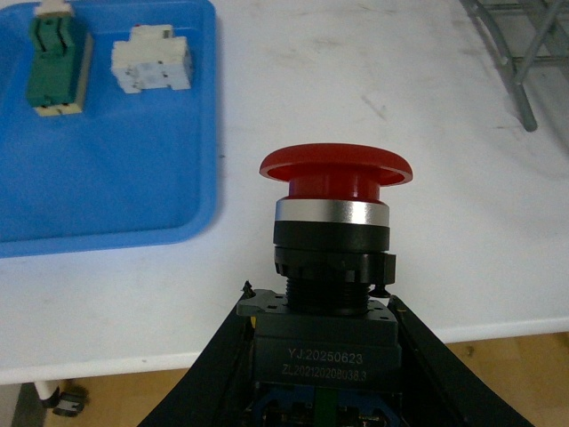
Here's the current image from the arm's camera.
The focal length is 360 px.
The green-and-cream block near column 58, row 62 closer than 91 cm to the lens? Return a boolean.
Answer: true
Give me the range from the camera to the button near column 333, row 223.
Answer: 7.7 cm
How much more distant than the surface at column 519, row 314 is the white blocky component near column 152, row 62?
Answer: 8.0 cm
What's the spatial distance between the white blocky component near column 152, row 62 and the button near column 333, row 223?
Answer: 36.6 cm
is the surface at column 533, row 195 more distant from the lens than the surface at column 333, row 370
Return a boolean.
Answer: true
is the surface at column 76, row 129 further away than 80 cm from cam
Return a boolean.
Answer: false
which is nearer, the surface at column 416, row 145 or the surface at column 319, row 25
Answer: the surface at column 416, row 145
